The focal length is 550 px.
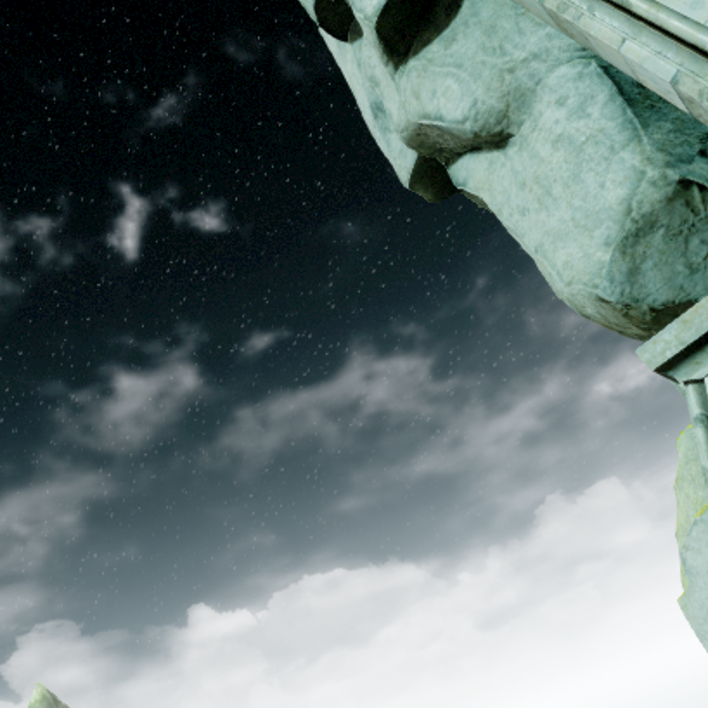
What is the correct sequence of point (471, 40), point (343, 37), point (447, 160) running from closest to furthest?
point (471, 40)
point (447, 160)
point (343, 37)

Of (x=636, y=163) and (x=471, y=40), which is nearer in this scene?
(x=636, y=163)

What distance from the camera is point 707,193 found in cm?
472

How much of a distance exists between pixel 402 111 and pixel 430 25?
0.88 m

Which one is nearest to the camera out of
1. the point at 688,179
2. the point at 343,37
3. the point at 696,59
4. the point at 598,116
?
the point at 696,59

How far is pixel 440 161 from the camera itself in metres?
7.46

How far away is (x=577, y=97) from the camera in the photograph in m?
5.26

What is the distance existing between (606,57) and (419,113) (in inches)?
91.9

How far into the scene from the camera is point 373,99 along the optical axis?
8331mm

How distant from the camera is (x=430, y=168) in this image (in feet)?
26.0

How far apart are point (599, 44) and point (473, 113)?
165 cm

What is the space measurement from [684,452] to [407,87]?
8.71 metres

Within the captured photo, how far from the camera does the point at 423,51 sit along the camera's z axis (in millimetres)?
6354

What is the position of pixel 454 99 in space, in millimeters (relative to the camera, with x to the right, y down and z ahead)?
(972, -2598, 6121)

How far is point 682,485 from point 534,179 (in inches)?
329

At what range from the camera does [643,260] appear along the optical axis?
5.00 meters

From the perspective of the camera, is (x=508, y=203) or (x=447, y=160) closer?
(x=508, y=203)

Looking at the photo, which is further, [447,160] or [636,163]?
[447,160]

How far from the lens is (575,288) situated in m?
5.34

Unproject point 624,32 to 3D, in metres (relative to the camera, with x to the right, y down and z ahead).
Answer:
(1.74, -2.11, 4.11)

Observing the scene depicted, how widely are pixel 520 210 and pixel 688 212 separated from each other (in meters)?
1.49

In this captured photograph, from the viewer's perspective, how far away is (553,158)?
5496mm

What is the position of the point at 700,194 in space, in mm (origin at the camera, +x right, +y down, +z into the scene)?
(2603, -1191, 4737)
